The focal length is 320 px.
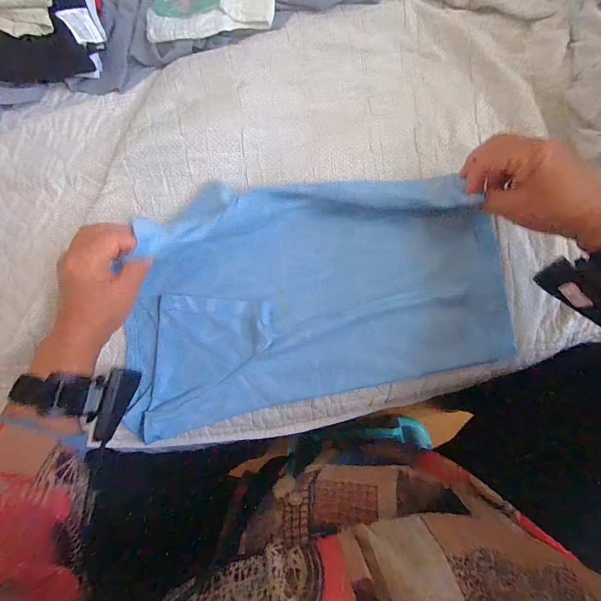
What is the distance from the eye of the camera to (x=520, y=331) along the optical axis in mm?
350

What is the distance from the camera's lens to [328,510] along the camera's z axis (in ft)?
0.964

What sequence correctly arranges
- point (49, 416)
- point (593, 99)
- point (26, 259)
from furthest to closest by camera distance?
point (26, 259) → point (593, 99) → point (49, 416)

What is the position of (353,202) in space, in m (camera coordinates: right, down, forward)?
(0.061, -0.113, 0.373)

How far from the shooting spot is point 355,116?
39.6 cm

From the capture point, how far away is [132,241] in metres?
0.310

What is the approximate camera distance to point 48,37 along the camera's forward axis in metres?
0.373

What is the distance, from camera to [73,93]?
41.7 cm

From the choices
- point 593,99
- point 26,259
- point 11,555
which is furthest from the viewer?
point 26,259

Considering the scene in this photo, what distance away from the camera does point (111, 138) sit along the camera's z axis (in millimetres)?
402

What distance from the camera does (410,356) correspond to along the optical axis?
0.366 metres

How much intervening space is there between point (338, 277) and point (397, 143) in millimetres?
181

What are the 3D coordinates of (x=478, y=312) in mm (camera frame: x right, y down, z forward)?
(192, 13, 347)

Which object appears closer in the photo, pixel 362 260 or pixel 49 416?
pixel 49 416

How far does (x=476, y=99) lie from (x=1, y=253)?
0.629 meters

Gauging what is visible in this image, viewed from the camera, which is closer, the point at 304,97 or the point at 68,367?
the point at 68,367

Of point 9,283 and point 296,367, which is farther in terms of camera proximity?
point 9,283

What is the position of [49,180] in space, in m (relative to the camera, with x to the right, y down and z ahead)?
(-0.324, -0.155, 0.416)

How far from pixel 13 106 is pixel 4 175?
0.092 meters

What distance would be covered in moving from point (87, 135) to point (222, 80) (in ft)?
0.610

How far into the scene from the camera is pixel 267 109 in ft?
1.284

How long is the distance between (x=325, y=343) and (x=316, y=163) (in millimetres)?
220

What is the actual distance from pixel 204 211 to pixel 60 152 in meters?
0.211
